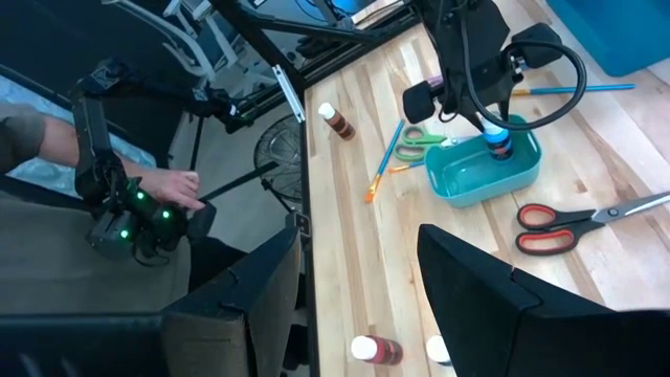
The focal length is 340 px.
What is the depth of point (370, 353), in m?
0.422
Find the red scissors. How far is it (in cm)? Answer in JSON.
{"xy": [559, 231], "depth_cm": 44.1}
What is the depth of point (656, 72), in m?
0.470
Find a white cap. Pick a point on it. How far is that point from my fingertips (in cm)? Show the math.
Where the fingertips would meet: at (366, 242), depth ≈ 10.9 cm
White cap: at (363, 345), depth ≈ 42.6 cm
Ahead = object depth - fingertip depth = 42.6 - 10.9 = 31.7 cm
Right of the fingertips ≈ 2.8 cm
Down from the fingertips ≈ 18.3 cm
Total distance = sqrt(ahead^2 + right^2 + down^2) = sqrt(31.7^2 + 2.8^2 + 18.3^2) = 36.7 cm
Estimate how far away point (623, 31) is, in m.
0.516
